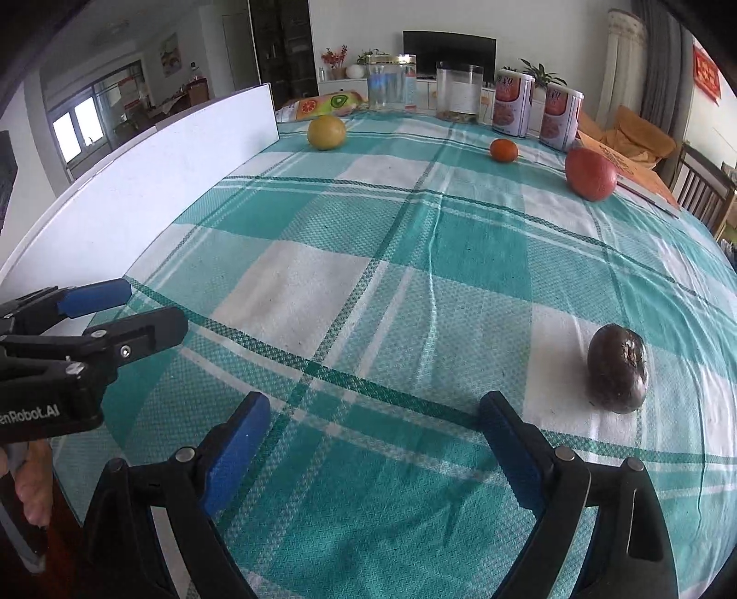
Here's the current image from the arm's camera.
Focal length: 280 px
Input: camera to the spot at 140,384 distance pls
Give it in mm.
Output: 122
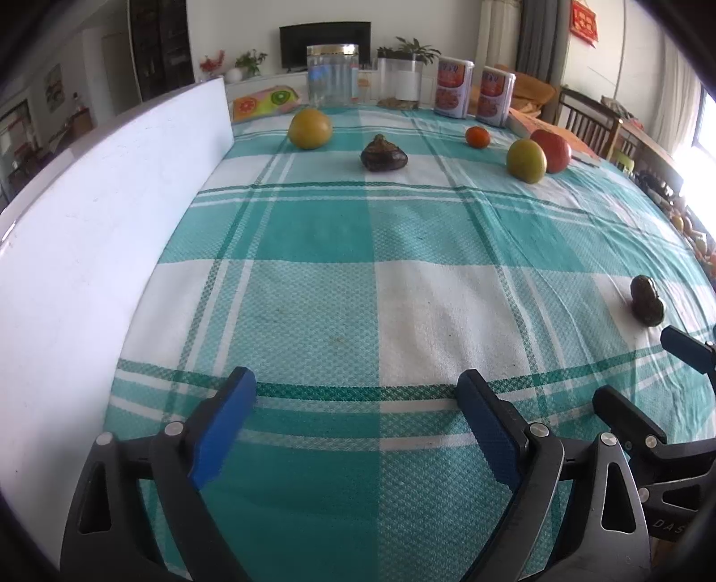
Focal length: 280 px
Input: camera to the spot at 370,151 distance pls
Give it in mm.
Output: 226
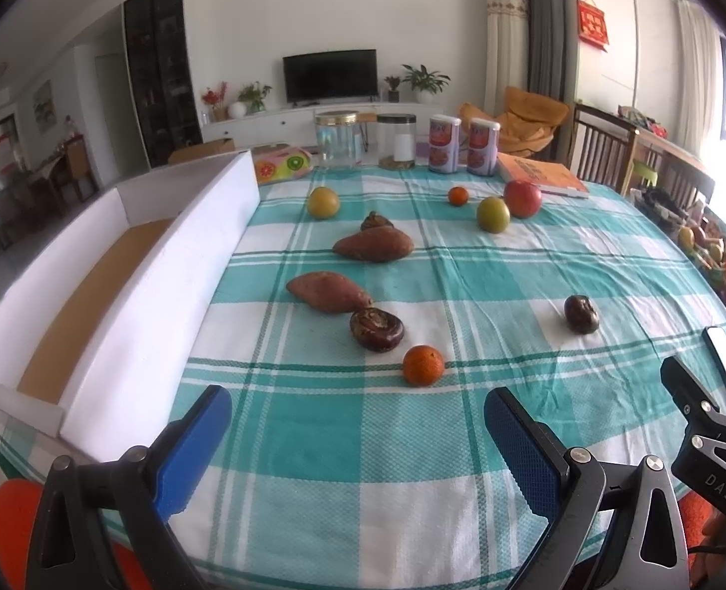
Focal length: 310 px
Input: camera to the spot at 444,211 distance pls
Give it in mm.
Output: 460
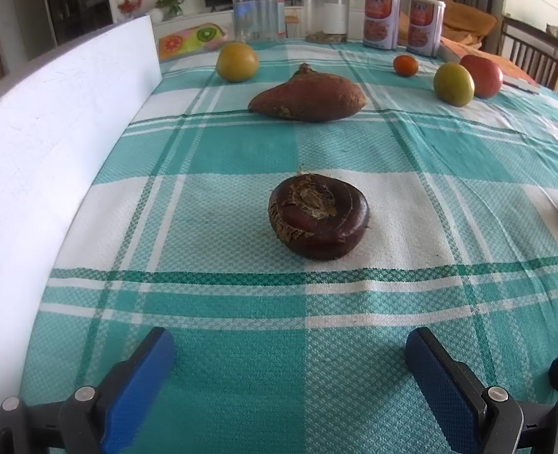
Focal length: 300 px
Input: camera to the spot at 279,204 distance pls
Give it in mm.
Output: 134
